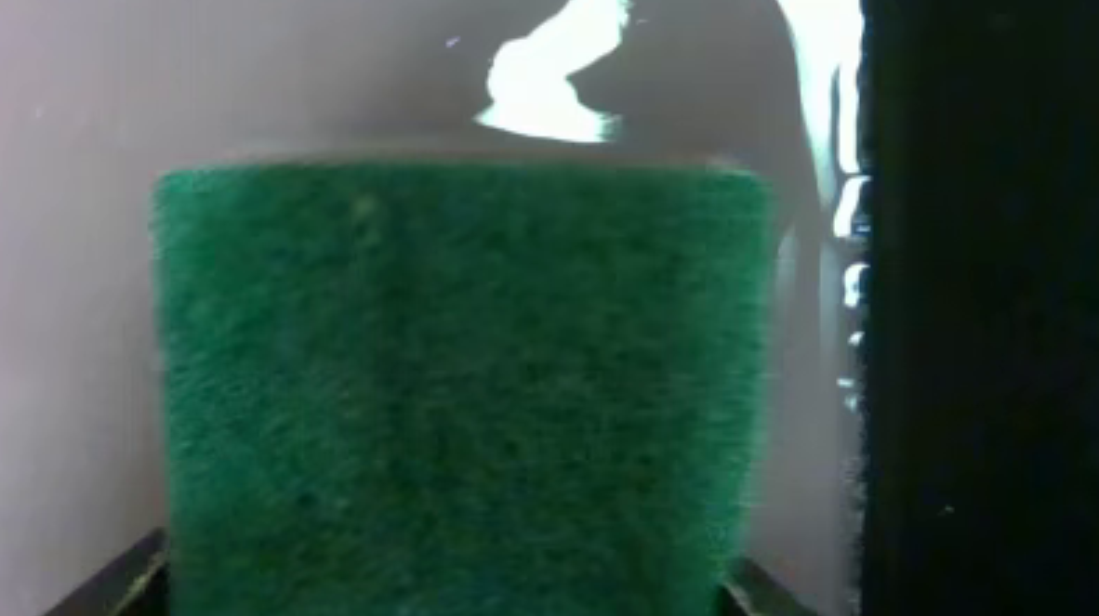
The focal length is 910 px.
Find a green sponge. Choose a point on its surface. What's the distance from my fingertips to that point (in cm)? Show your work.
Where the fingertips would meet: pixel (427, 576), depth ≈ 9.5 cm
Green sponge: pixel (458, 333), depth ≈ 7.9 cm
Forward = object depth − fingertip depth = 7.9 − 9.5 = -1.6 cm
Right of the fingertips ≈ 0.3 cm
Down from the fingertips ≈ -2.7 cm
Distance = √(forward² + right² + down²) = √((-1.6)² + 0.3² + (-2.7)²) = 3.2 cm
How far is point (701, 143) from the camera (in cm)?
10.7
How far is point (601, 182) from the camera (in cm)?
7.8
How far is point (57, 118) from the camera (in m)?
0.108
